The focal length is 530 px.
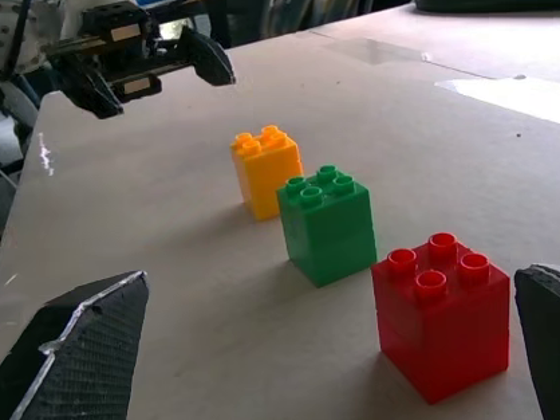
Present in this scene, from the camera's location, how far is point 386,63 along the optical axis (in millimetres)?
534

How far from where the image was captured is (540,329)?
3.48 inches

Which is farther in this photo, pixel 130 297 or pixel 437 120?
pixel 437 120

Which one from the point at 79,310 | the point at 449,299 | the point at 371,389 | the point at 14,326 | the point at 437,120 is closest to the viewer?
the point at 79,310

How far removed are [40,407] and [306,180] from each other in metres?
0.178

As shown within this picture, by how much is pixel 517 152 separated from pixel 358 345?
0.574ft

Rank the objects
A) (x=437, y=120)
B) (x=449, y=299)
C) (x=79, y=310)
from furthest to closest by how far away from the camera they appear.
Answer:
1. (x=437, y=120)
2. (x=449, y=299)
3. (x=79, y=310)

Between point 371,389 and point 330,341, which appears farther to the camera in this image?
point 330,341

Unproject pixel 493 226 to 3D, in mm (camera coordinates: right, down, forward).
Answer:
(98, 7, 240)

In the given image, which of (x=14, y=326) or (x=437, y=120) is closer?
(x=14, y=326)

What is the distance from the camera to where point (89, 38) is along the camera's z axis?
0.342 metres

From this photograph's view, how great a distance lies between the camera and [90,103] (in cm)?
36.1

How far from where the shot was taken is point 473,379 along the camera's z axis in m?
0.163

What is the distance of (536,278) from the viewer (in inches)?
3.60

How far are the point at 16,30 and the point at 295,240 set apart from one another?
28.7cm

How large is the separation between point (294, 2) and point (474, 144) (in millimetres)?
875

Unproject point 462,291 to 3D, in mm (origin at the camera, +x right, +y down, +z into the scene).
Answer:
(53, 24, 151)

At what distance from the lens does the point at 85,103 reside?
364 millimetres

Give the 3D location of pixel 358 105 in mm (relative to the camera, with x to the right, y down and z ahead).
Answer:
(63, -85, 431)

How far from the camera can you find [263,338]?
0.672 ft

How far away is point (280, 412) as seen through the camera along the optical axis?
6.71 inches

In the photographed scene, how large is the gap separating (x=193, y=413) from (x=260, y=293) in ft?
0.222

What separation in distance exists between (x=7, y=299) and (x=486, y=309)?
235 mm
